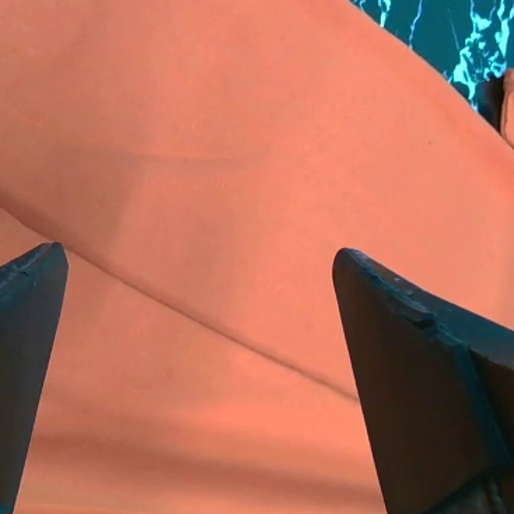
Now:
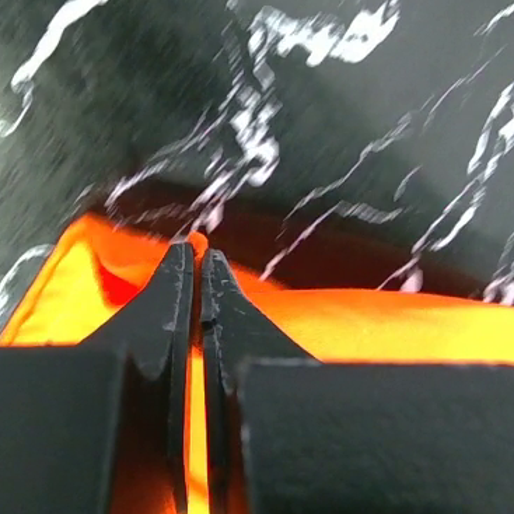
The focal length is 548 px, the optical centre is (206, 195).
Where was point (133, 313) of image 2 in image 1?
on the gripper
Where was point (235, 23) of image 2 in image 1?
out of view
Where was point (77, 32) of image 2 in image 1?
out of view
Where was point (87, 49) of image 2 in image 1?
out of view
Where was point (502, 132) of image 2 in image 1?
out of view
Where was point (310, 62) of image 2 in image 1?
out of view
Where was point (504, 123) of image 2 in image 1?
out of view
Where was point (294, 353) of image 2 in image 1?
on the gripper
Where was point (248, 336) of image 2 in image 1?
on the gripper
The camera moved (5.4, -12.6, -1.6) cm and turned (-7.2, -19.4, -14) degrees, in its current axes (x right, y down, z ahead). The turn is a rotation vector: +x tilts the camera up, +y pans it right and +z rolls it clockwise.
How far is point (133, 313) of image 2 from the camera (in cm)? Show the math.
Same point in image 1: it moves with the camera, so can't triangulate
Estimated depth ~ 9.6 cm
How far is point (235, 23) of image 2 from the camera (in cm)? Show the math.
Same point in image 1: out of view, so can't triangulate
Estimated depth ~ 22.5 cm
